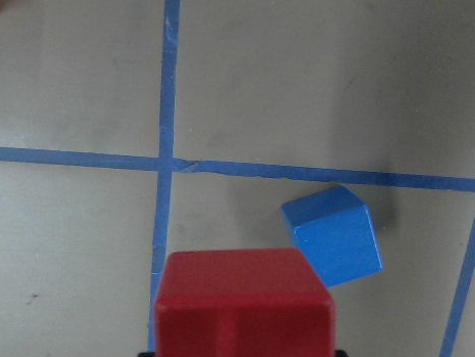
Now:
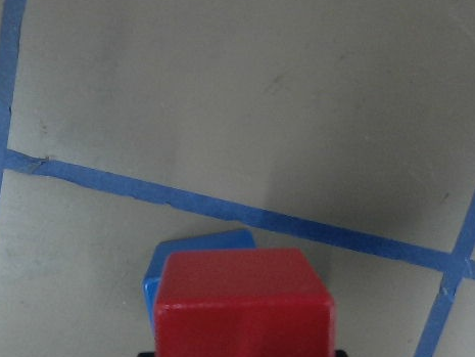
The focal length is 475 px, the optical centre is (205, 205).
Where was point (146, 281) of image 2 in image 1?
[294, 228]
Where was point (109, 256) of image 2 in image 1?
[249, 219]
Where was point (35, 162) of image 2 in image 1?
[192, 164]
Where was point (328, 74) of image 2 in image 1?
[385, 71]
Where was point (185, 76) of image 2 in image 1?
[288, 89]
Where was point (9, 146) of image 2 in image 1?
[174, 156]
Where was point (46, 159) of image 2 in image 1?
[200, 160]
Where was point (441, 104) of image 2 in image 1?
[465, 79]
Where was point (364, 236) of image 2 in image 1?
[422, 177]
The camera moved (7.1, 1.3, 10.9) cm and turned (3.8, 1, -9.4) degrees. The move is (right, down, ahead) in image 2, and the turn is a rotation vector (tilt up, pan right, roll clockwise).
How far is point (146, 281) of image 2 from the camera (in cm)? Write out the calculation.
Match in image 1: (294, 228)
Lens distortion: small
Corrected for the turn = (294, 228) rotated by (-3.8, -1, 9.4) degrees = (278, 273)
Shift in x = 278 - 146 = 132 px
Pixels from centre = 278 - 205 = 73 px
Depth = (focal length × move right - pixels from centre × move ahead) / shift = (475 × 7.1 - 73 × 10.9) / 132 = (3372.5 - 795.7) / 132 = 2576.8 / 132 = 19.5 cm
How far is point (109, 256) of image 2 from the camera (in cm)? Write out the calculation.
Match in image 1: (249, 219)
Lens distortion: small
Corrected for the turn = (249, 219) rotated by (-3.8, -1, 9.4) degrees = (235, 257)
Shift in x = 235 - 109 = 126 px
Pixels from centre = 235 - 205 = 30 px
Depth = (focal length × move right - pixels from centre × move ahead) / shift = (475 × 7.1 - 30 × 10.9) / 126 = (3372.5 - 327) / 126 = 3045.5 / 126 = 24.2 cm
